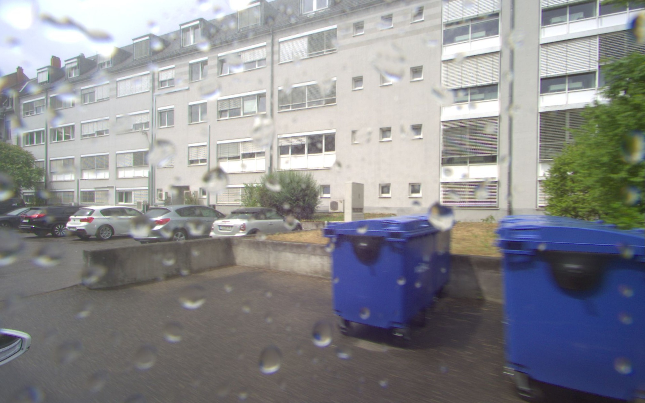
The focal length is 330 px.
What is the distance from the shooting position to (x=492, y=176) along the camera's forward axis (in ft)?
53.9

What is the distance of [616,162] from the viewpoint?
20.5ft

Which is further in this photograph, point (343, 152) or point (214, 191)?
point (214, 191)

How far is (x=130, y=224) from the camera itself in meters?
15.1

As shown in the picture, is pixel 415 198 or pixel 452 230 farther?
pixel 415 198

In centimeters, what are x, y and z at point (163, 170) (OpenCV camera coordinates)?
(-1285, -289, 2652)

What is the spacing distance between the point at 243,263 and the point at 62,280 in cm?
339

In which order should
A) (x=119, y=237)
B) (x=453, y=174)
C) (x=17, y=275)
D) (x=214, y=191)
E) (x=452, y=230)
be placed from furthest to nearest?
1. (x=214, y=191)
2. (x=453, y=174)
3. (x=119, y=237)
4. (x=17, y=275)
5. (x=452, y=230)

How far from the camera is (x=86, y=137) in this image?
3099 cm

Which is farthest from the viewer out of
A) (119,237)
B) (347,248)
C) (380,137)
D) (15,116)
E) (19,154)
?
(15,116)

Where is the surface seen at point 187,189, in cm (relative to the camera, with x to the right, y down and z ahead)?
(-1010, -133, 2454)

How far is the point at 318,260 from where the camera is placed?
6.76 metres

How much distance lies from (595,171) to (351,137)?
43.9 feet

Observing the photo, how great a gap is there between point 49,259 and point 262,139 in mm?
15283

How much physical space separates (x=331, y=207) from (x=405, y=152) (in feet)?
17.0

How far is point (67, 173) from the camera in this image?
32.7m

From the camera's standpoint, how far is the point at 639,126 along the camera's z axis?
602 cm

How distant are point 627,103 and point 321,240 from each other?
255 inches

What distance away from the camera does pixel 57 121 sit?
33.2 meters

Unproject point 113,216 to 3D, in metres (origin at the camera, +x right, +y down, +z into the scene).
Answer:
(-9.20, 0.37, 14.51)

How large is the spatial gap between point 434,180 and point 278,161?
10.0 metres

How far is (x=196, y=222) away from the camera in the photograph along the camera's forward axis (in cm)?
1206

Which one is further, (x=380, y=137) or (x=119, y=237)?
(x=380, y=137)
